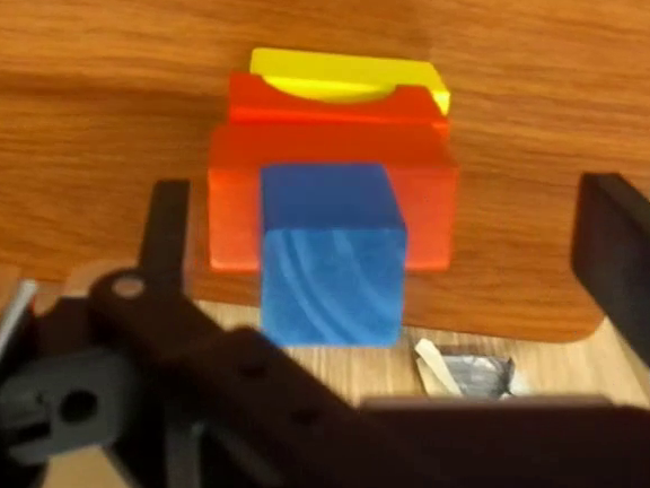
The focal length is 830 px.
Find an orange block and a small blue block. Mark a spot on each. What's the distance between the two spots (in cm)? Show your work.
Orange block: at (258, 104), depth ~ 24.3 cm
Small blue block: at (334, 232), depth ~ 18.5 cm
Difference across the image ~ 3.4 cm
Depth difference = 24.3 - 18.5 = 5.8 cm
Total distance = sqrt(difference across the image**2 + depth difference**2) = sqrt(3.4**2 + 5.8**2) = 6.7 cm
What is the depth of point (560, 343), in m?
0.328
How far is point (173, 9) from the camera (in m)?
0.271
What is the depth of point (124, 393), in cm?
11.3
